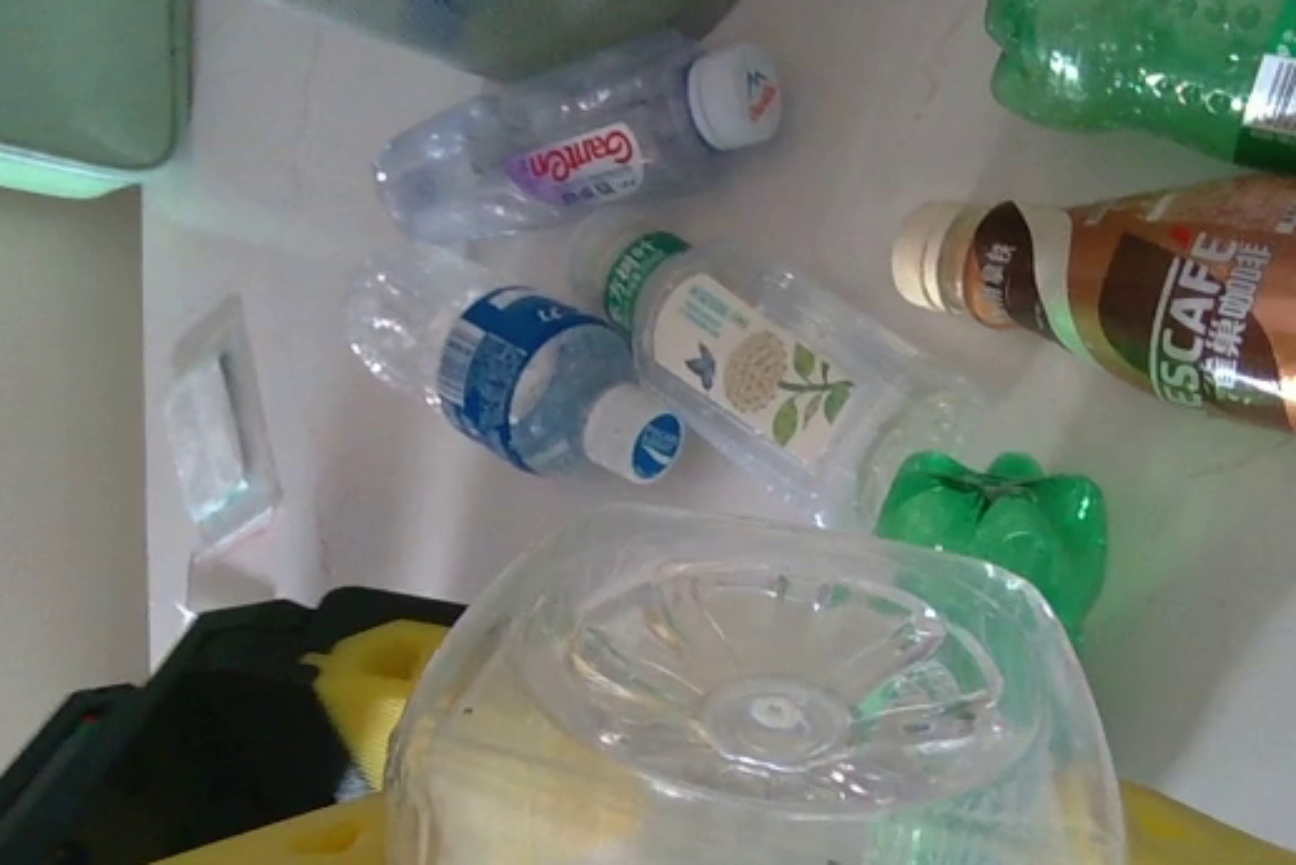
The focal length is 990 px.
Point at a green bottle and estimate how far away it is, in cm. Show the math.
Position in the image: (1036, 525)
Edges: (904, 465), (1103, 570)
Size in the image = sqrt((1103 - 904)^2 + (570 - 465)^2) = 225 px
True size ≈ 5.8 cm
Depth = focal length * true size / size in the image = 990 * 5.8 / 225 = 25.5 cm
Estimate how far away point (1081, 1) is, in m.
0.238
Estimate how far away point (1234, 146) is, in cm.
23.6
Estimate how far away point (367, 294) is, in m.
0.403
